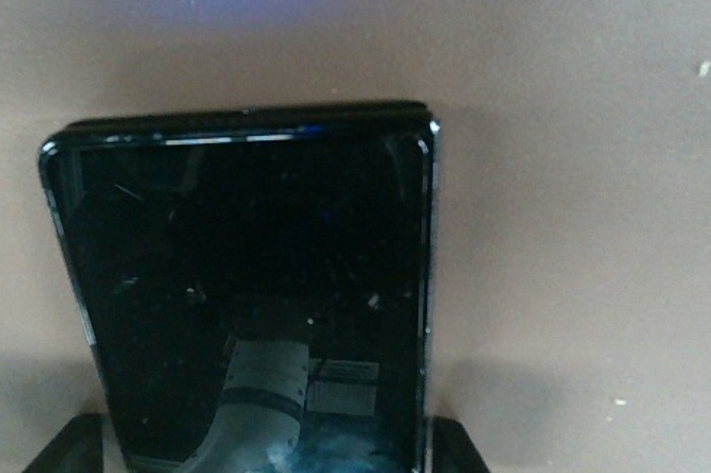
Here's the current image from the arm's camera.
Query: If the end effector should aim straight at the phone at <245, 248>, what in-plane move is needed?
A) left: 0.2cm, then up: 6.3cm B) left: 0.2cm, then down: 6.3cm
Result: A) left: 0.2cm, then up: 6.3cm
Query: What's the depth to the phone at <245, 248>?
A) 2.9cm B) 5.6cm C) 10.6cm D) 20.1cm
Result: C) 10.6cm
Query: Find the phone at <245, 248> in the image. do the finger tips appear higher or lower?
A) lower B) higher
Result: A) lower
